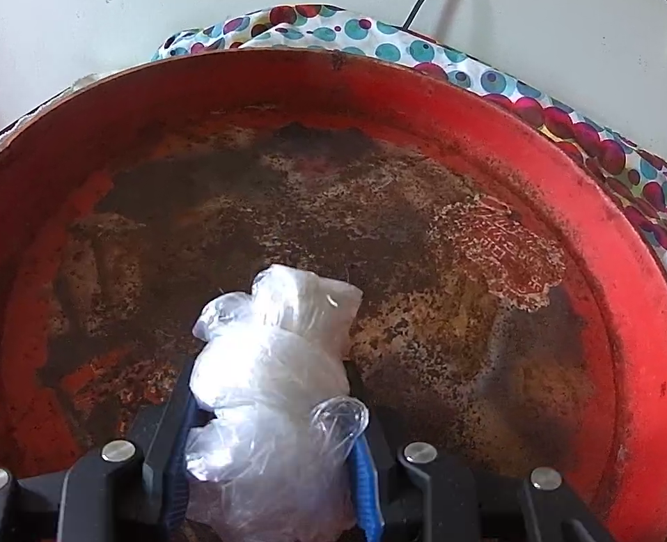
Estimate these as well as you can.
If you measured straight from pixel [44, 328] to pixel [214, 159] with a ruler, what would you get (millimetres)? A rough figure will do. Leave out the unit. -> 126
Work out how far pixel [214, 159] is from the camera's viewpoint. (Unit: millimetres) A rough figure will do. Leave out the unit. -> 217
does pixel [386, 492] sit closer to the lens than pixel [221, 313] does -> yes
